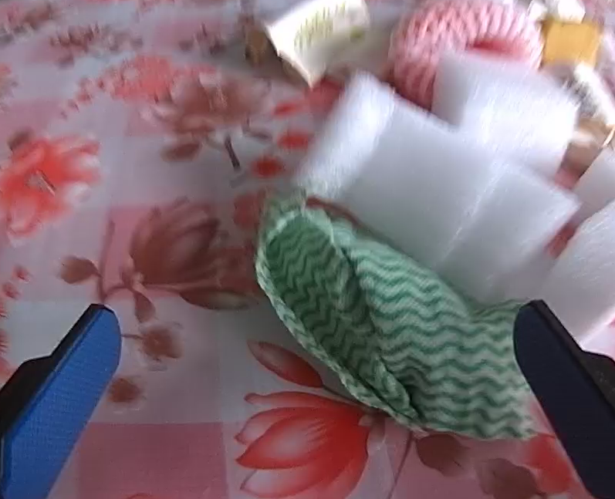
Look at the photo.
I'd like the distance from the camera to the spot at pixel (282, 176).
24.9cm

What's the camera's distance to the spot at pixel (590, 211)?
19.4cm

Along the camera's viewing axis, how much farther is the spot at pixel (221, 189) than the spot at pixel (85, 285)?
3.9cm

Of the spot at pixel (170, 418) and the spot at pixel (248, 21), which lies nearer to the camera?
the spot at pixel (170, 418)

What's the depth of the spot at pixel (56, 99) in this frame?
29.3cm

